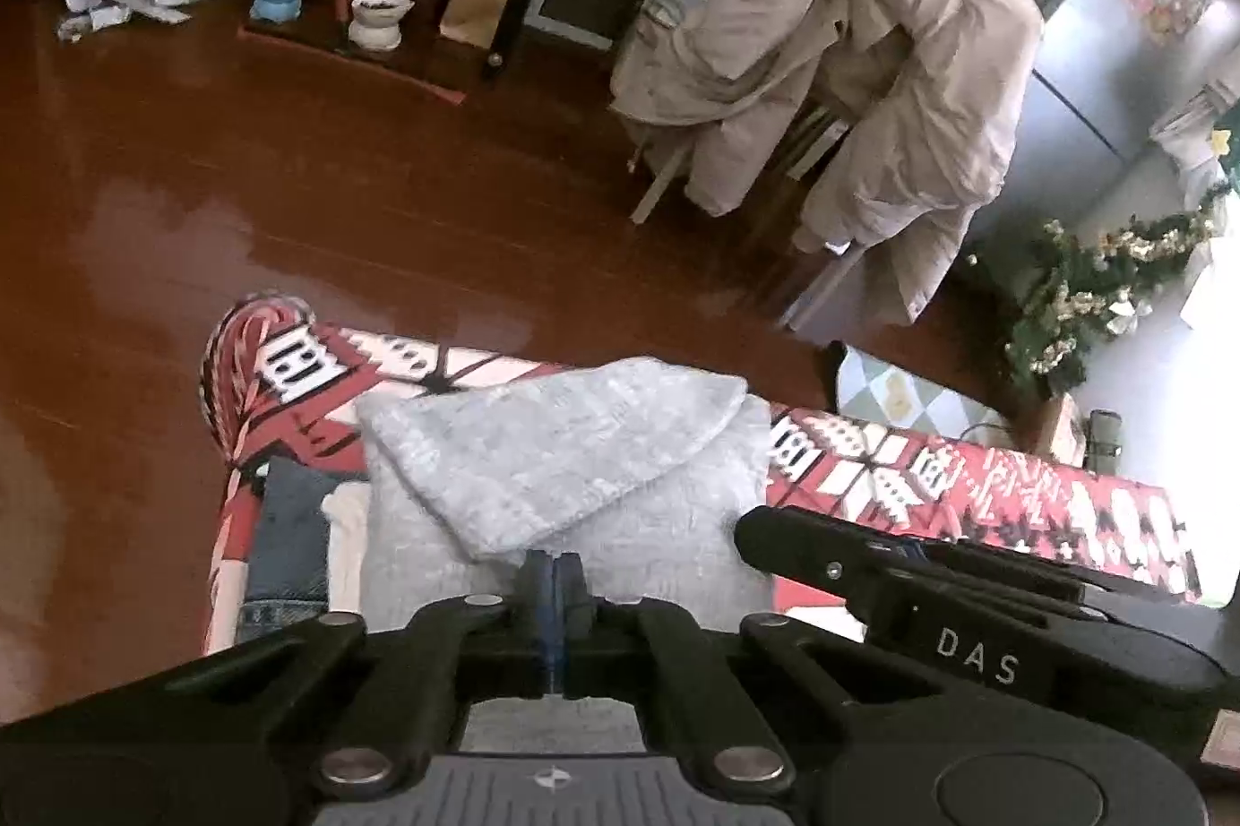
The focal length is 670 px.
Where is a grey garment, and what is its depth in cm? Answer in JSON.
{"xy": [632, 468], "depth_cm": 15.7}
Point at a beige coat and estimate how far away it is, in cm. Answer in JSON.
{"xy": [870, 2], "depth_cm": 68.5}
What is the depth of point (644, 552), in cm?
15.3
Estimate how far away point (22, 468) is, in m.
0.663
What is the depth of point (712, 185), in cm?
105.3
